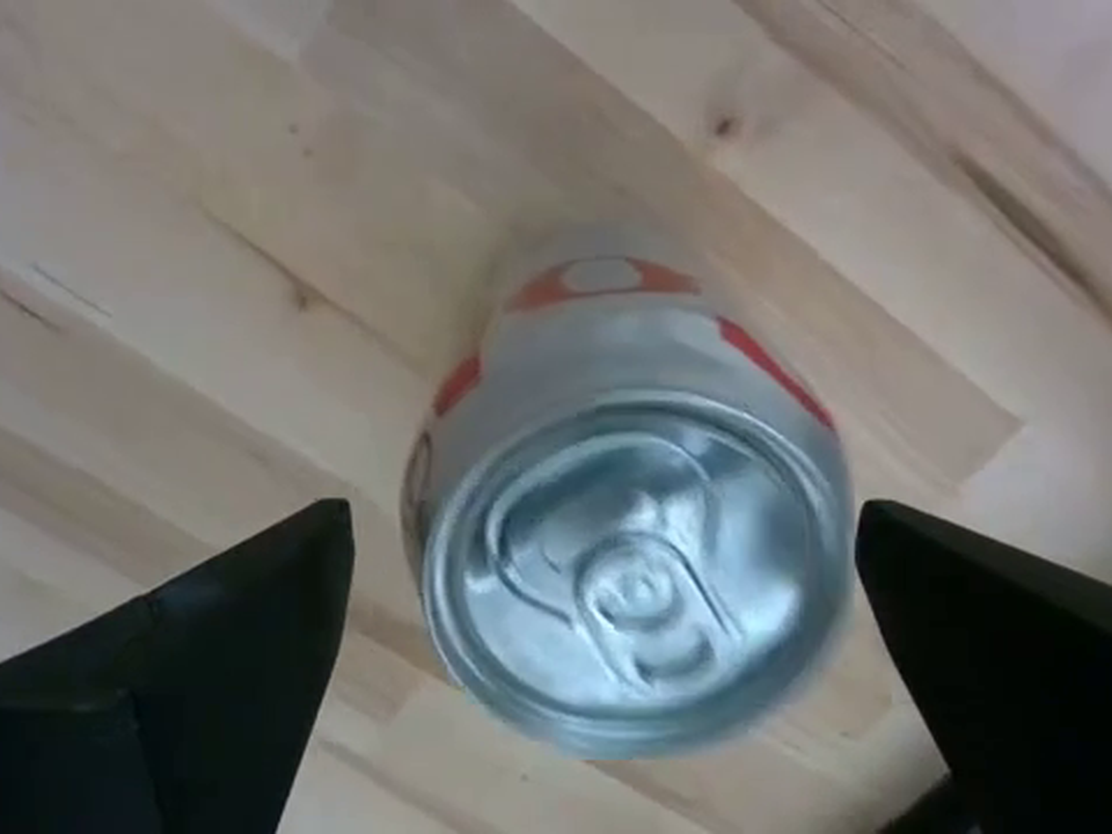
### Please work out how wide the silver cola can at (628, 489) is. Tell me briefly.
The true width of the silver cola can at (628, 489) is 60 mm.

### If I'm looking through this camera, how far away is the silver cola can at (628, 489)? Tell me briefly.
The camera is separated from the silver cola can at (628, 489) by 92 mm.

